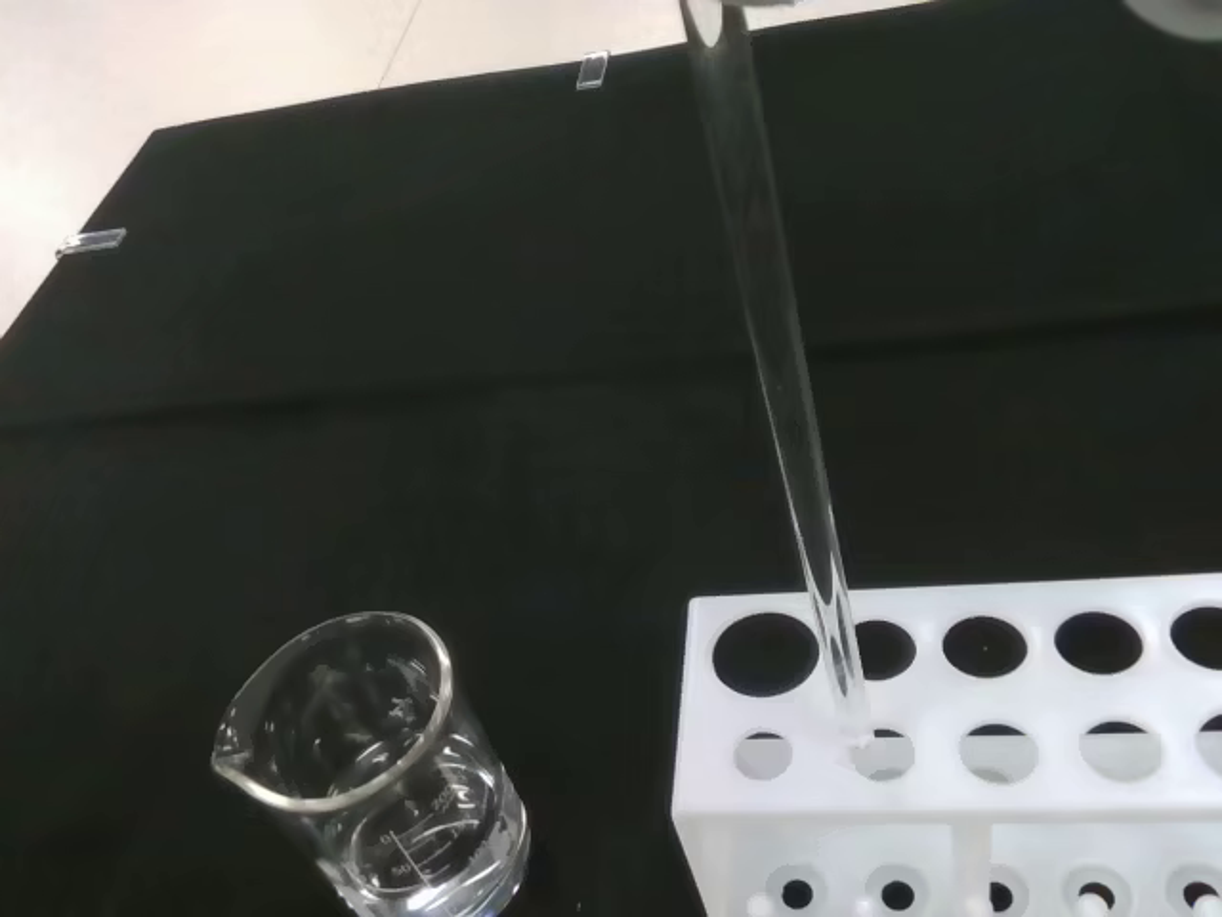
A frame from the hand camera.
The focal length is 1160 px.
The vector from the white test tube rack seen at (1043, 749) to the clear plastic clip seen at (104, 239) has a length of 0.712 m.
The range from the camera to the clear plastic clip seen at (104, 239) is 0.797 m.
